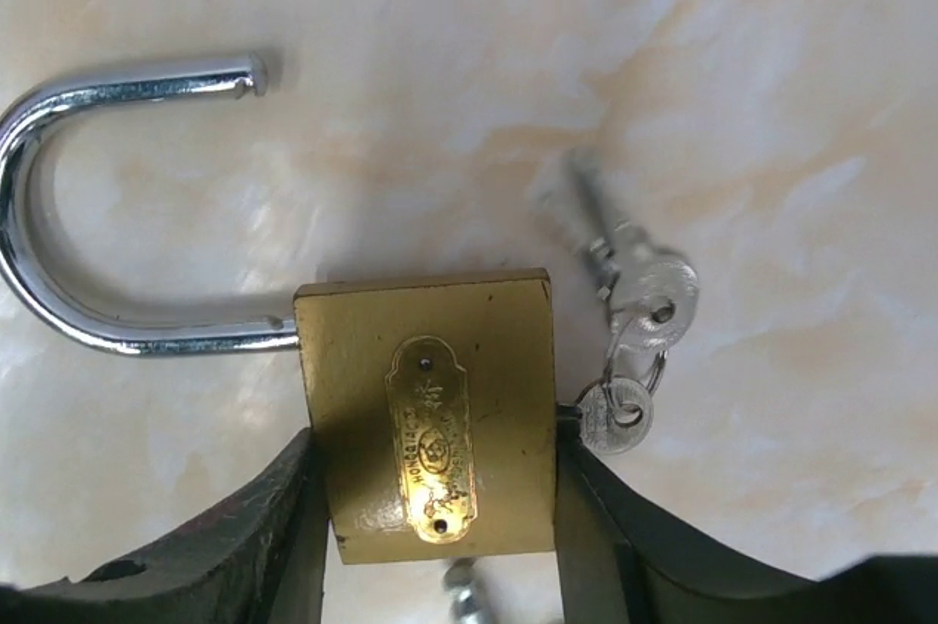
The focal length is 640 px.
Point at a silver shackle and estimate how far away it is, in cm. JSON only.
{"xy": [225, 77], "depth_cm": 12.0}
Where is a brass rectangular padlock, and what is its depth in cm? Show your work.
Position in the image: (426, 348)
Opposite edges: (313, 425), (553, 409)
Span in the image = √((553 - 313)² + (425 - 409)²) = 241 px
Physical span ≈ 4.9 cm
Distance from the camera = focal length × physical span / span in the image = 640 × 4.9 / 241 = 13.0 cm
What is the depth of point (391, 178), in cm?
13.0
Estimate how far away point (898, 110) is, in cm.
12.9
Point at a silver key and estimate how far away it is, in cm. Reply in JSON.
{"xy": [617, 407], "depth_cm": 15.0}
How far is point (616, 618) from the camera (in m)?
0.082
